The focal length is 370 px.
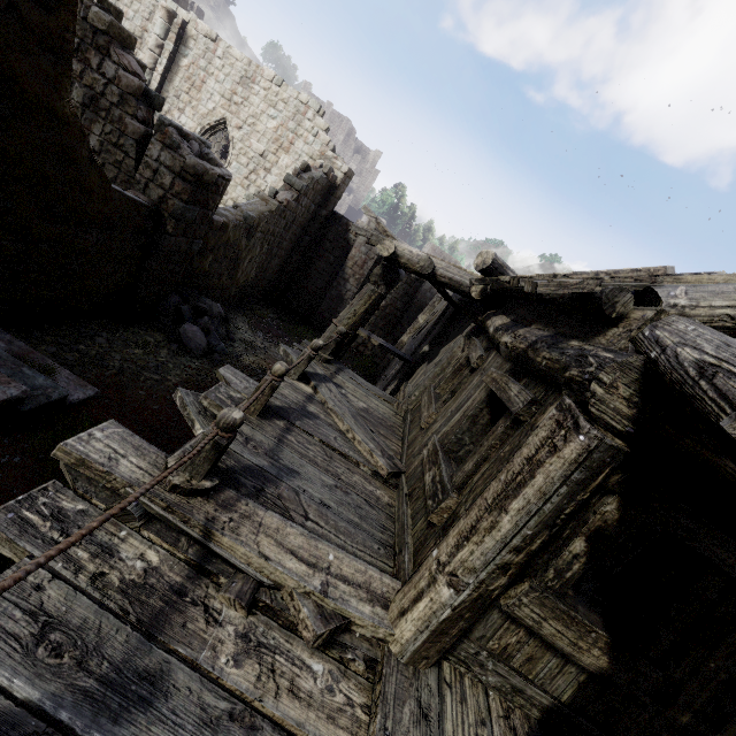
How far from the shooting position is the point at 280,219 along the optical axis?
1489 centimetres

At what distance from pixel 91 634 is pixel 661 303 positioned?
4.16 m

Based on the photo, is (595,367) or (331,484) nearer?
(595,367)

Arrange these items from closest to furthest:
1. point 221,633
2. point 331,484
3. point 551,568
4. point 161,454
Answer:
point 221,633 → point 551,568 → point 161,454 → point 331,484

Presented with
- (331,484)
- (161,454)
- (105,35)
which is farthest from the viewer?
(105,35)

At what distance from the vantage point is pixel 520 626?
3.01 meters

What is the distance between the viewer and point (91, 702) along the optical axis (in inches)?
71.4

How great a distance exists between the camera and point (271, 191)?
47.0 feet

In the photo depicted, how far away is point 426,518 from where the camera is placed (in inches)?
148

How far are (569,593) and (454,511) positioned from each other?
3.64ft

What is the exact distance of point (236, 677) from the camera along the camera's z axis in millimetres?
2246

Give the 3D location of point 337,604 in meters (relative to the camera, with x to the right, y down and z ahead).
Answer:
(-0.23, 1.78, 2.77)

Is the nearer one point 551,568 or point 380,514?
point 551,568

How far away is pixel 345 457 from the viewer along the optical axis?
188 inches

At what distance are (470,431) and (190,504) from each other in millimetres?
2972

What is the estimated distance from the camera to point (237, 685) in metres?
2.21

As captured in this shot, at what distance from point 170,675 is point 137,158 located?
10806 mm

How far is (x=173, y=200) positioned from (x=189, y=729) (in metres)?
9.70

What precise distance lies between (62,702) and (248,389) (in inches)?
136

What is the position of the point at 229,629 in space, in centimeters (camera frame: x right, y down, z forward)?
(-93, 175, 246)

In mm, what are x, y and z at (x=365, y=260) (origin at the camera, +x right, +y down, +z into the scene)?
(-150, -5620, 19234)

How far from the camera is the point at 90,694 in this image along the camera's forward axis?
1835 mm

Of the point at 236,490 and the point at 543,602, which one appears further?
the point at 236,490
